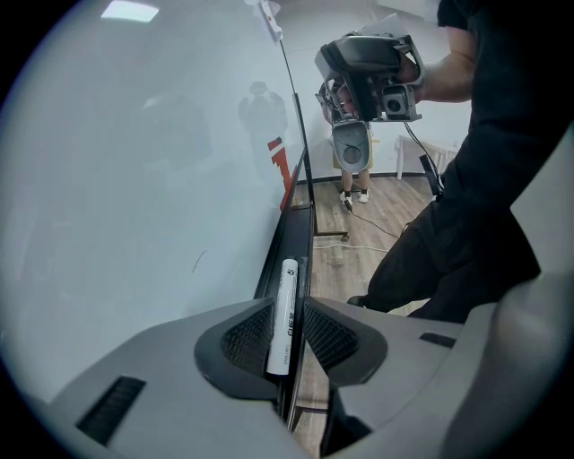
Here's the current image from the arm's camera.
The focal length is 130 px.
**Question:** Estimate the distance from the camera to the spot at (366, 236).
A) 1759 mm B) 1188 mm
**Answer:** B

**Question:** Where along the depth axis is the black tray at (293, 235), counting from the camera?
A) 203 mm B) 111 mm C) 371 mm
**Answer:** A

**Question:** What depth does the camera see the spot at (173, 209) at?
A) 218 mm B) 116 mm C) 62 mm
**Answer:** C

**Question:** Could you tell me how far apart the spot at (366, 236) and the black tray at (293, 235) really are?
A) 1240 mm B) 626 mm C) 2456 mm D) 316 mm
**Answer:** A

